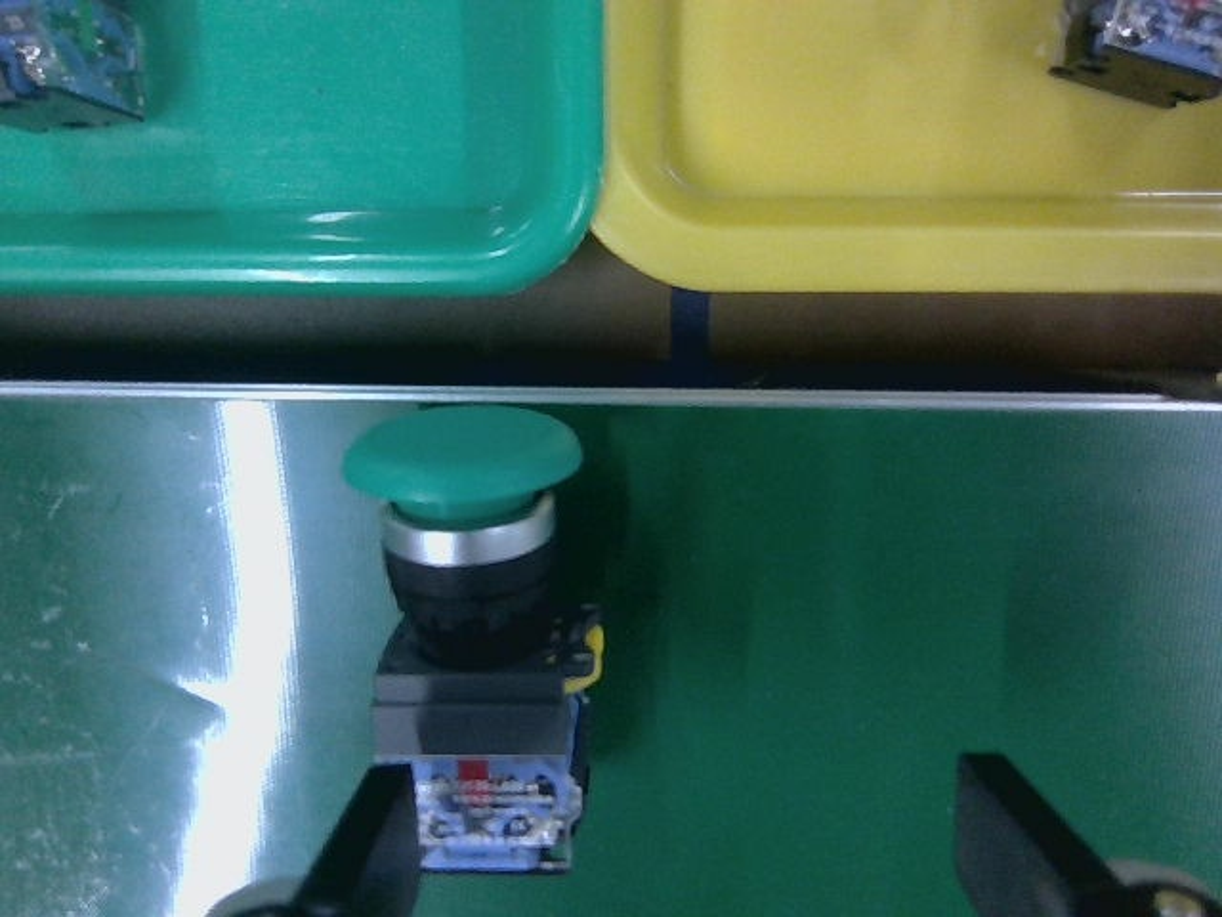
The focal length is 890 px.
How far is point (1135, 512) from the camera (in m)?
0.166
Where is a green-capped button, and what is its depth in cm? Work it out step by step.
Pixel: (455, 467)
Edges: (344, 467), (577, 467)
Size in pixels = 577 - 344 = 233 px
True size ≈ 3.8 cm
Distance = focal length * true size / size in pixels = 890 * 3.8 / 233 = 14.5 cm
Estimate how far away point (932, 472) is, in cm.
16.6
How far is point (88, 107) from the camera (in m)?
0.201
